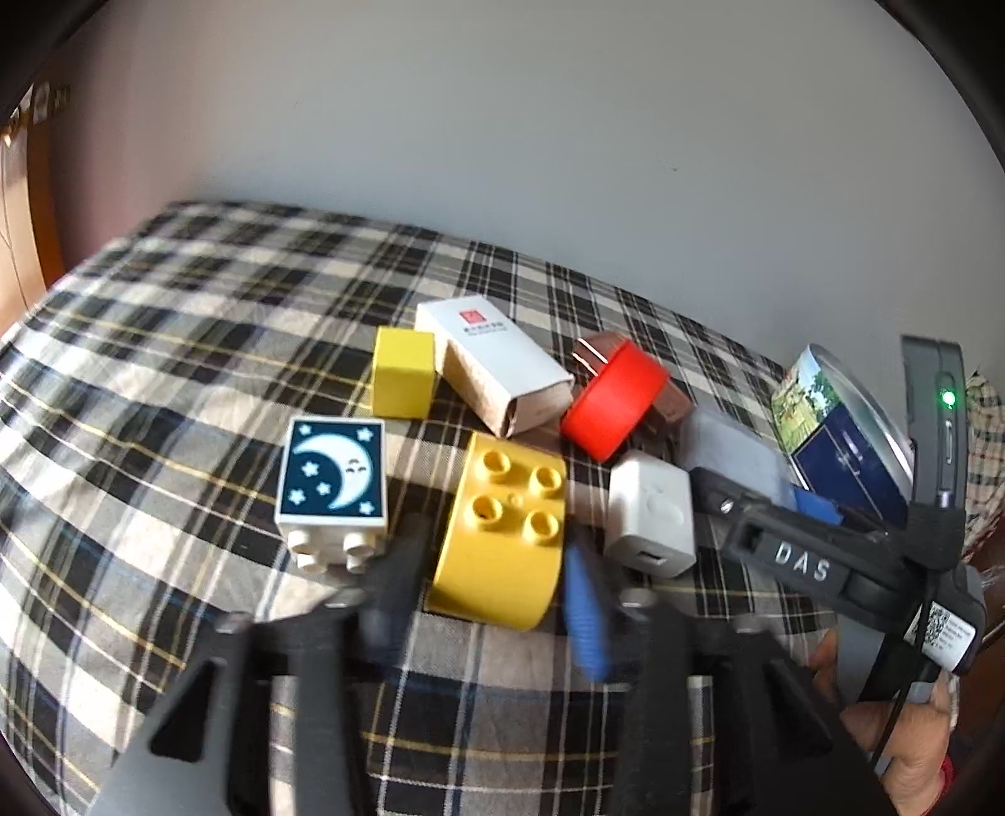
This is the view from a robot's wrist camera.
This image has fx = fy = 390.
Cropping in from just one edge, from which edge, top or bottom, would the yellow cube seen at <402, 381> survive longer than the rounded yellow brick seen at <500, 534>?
bottom
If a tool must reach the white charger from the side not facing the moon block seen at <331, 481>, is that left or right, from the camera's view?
right
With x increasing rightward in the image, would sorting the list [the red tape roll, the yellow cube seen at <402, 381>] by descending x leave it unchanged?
yes
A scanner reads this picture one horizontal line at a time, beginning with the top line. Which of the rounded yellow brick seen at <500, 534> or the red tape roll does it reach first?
the red tape roll
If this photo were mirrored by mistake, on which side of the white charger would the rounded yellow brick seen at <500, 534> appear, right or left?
right
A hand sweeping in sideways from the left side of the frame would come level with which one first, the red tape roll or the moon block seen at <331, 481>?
the moon block
